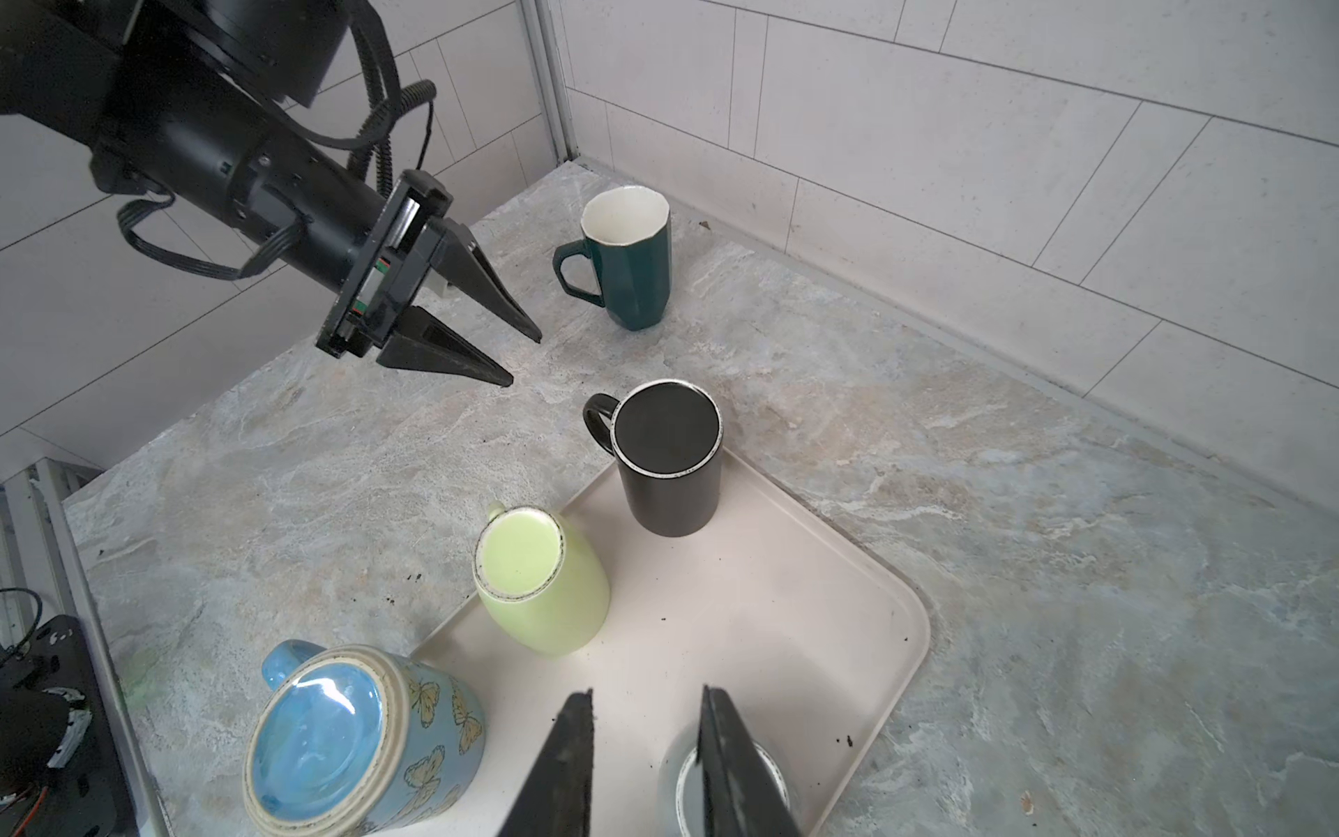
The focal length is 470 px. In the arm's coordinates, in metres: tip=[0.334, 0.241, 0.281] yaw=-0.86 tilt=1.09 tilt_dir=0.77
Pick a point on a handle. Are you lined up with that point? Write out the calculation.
Handle: at (574, 248)
Spot straight below the gripper: (679, 779)
Gap right in the picture: about -0.079 m
Gap up in the picture: about 0.387 m
Picture right, in the arm's axes = (cos(yaw), sin(yaw)) = (cos(-0.86), sin(-0.86)) = (0.652, -0.758)
Picture up, in the arm's axes = (-sin(yaw), cos(yaw)) = (0.758, 0.652)
Move = gap right * picture right + gap up * picture up = -0.079 * (0.652, -0.758) + 0.387 * (0.758, 0.652) = (0.242, 0.312) m
New position = tip + move = (0.334, 0.241) + (0.242, 0.312) = (0.576, 0.553) m
Distance to move = sqrt(0.242^2 + 0.312^2) = 0.395 m
Lined up (within 0.02 m)? 0.395 >= 0.02, so no
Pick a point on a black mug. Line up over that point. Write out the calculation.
Black mug: at (662, 431)
Spot straight below the gripper: (679, 779)
Gap right in the picture: about -0.001 m
Gap up in the picture: about 0.187 m
Picture right, in the arm's axes = (cos(yaw), sin(yaw)) = (cos(-0.86), sin(-0.86)) = (0.652, -0.758)
Picture up, in the arm's axes = (-sin(yaw), cos(yaw)) = (0.758, 0.652)
Move = gap right * picture right + gap up * picture up = -0.001 * (0.652, -0.758) + 0.187 * (0.758, 0.652) = (0.141, 0.123) m
New position = tip + move = (0.334, 0.241) + (0.141, 0.123) = (0.475, 0.364) m
Distance to move = sqrt(0.141^2 + 0.123^2) = 0.187 m
Already lined up (within 0.02 m)? 0.187 >= 0.02, so no
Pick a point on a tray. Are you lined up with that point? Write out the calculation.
Tray: at (755, 605)
Spot straight below the gripper: (679, 779)
Gap right in the picture: about 0.062 m
Gap up in the picture: about 0.102 m
Picture right, in the arm's axes = (cos(yaw), sin(yaw)) = (cos(-0.86), sin(-0.86)) = (0.652, -0.758)
Picture up, in the arm's axes = (-sin(yaw), cos(yaw)) = (0.758, 0.652)
Move = gap right * picture right + gap up * picture up = 0.062 * (0.652, -0.758) + 0.102 * (0.758, 0.652) = (0.118, 0.020) m
New position = tip + move = (0.334, 0.241) + (0.118, 0.020) = (0.452, 0.261) m
Distance to move = sqrt(0.118^2 + 0.020^2) = 0.120 m
Lined up (within 0.02 m)? 0.120 >= 0.02, so no
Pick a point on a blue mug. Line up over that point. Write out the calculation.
Blue mug: at (365, 754)
Spot straight below the gripper: (679, 779)
Gap right in the picture: about -0.152 m
Gap up in the picture: about 0.006 m
Picture right, in the arm's axes = (cos(yaw), sin(yaw)) = (cos(-0.86), sin(-0.86)) = (0.652, -0.758)
Picture up, in the arm's axes = (-sin(yaw), cos(yaw)) = (0.758, 0.652)
Move = gap right * picture right + gap up * picture up = -0.152 * (0.652, -0.758) + 0.006 * (0.758, 0.652) = (-0.095, 0.119) m
New position = tip + move = (0.334, 0.241) + (-0.095, 0.119) = (0.239, 0.360) m
Distance to move = sqrt((-0.095)^2 + 0.119^2) = 0.152 m
Already lined up (within 0.02 m)? 0.152 >= 0.02, so no
